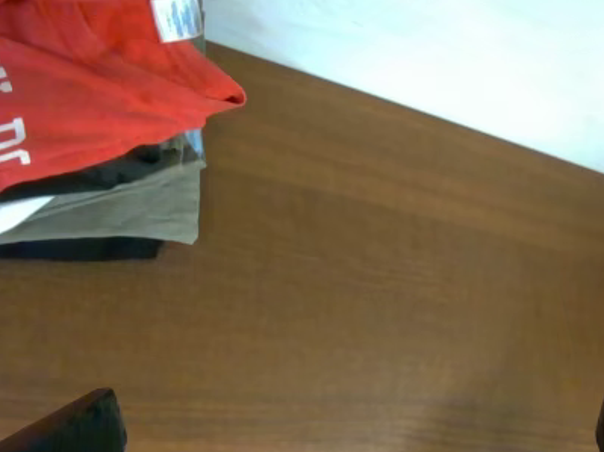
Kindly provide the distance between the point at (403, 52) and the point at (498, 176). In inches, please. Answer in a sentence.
The straight-line distance between the point at (403, 52) and the point at (498, 176) is 9 inches.
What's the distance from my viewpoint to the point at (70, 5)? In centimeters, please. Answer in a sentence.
The point at (70, 5) lies at roughly 40 centimeters from the camera.
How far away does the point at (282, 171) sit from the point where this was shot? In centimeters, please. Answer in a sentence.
From the viewpoint of this photo, the point at (282, 171) is 57 centimeters away.
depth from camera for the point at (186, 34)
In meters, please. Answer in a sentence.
In camera coordinates, the point at (186, 34) has a depth of 0.43 meters.
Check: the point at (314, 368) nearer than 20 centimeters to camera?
no
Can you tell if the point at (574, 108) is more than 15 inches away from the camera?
yes
